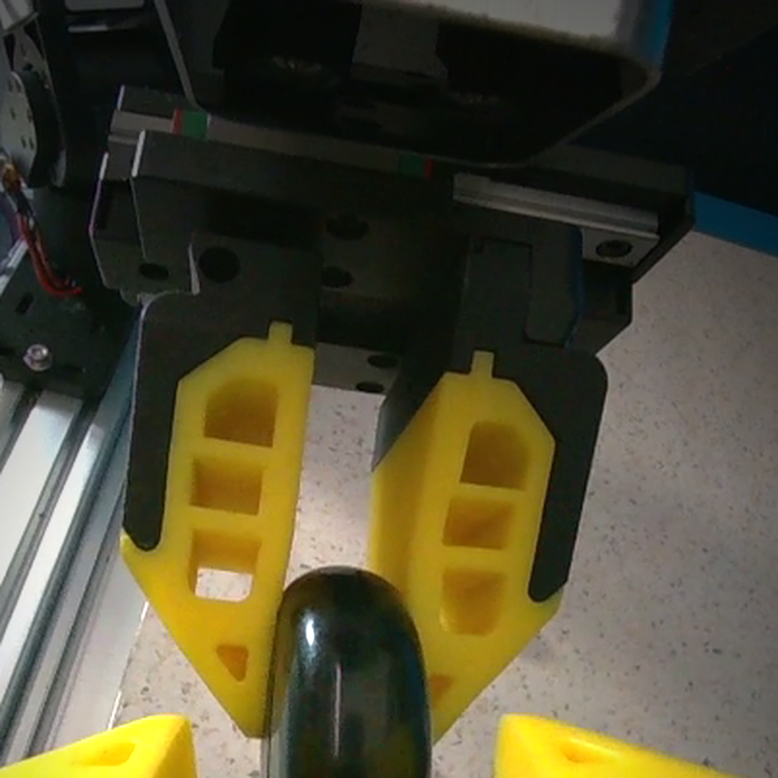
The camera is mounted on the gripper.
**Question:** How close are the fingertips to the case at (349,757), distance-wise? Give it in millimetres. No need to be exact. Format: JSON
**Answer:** {"answer_mm": 1}

